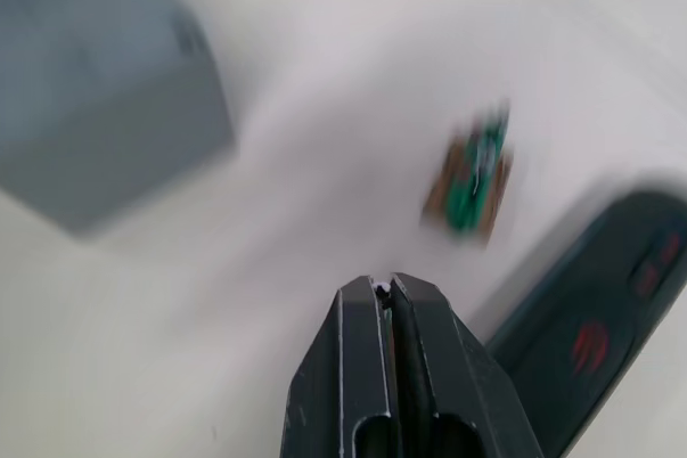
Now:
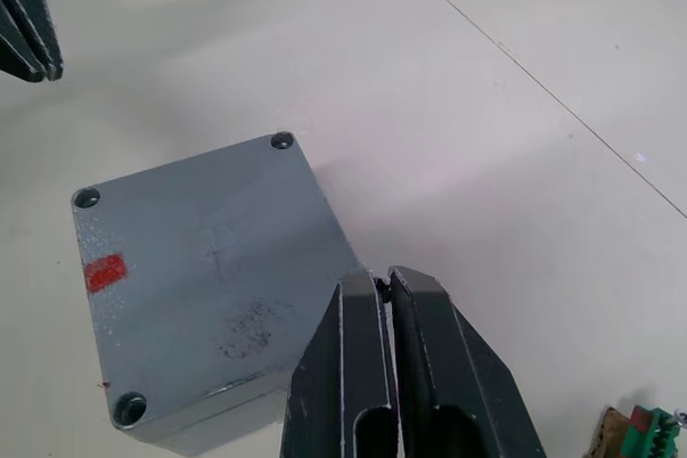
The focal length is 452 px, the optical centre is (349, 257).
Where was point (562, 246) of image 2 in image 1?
[400, 4]
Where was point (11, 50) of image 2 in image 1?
out of view
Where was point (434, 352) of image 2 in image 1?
on the gripper
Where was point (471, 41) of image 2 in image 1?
out of view
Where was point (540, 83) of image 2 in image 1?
out of view
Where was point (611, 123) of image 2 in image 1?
out of view
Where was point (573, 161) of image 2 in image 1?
out of view
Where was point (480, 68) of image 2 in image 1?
out of view
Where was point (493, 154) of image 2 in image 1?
out of view
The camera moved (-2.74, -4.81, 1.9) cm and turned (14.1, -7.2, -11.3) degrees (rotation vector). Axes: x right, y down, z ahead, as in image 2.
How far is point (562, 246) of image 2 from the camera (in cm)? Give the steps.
In image 1: (400, 4)
Lens distortion: small
Without the rotation = (400, 4) rotated by (-14.1, 7.2, 11.3) degrees = (486, 148)
Shift in y = 148 - 246 = -98 px
Pixels from centre = 148 - 257 = -109 px
Depth = (focal length · move down - pixels from centre · move ahead) / shift = (452 · (-4.81) - (-109) · 1.9) / (-98) = (-2174.12 - (-207.1)) / (-98) = -1967.02 / (-98) = 20.1 cm
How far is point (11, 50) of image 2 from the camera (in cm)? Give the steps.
In image 1: out of view, so can't triangulate
Estimated depth ≈ 10.7 cm
